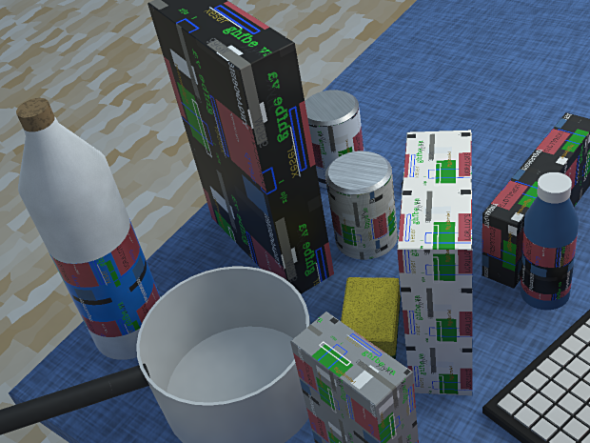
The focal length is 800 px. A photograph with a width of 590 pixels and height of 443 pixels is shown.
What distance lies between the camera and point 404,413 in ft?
2.01

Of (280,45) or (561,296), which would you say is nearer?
(280,45)

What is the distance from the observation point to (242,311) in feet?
2.85

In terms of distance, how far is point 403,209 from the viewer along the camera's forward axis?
693 millimetres

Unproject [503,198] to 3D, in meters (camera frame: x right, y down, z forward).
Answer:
(0.217, -0.024, 0.840)

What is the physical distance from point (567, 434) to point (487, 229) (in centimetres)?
22.1

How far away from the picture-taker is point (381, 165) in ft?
2.91

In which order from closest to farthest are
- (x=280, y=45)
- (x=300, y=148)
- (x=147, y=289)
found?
(x=280, y=45), (x=300, y=148), (x=147, y=289)

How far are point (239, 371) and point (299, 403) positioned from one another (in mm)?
103

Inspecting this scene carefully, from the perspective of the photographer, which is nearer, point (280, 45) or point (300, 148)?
point (280, 45)

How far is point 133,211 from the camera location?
209.1cm

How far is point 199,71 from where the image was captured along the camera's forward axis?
794 mm

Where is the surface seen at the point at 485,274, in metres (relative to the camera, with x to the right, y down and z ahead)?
(0.210, 0.059, 0.888)

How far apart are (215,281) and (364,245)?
0.19m

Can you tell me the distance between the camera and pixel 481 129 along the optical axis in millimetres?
1084

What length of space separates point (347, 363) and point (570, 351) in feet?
0.96

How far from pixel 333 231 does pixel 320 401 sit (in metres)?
0.36

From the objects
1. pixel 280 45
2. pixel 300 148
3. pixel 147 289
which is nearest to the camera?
pixel 280 45

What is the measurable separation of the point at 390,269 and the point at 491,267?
0.11 metres

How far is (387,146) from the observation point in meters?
1.09

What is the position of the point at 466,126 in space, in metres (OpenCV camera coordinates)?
(0.233, -0.129, 1.093)

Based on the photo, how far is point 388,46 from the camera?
127.3cm
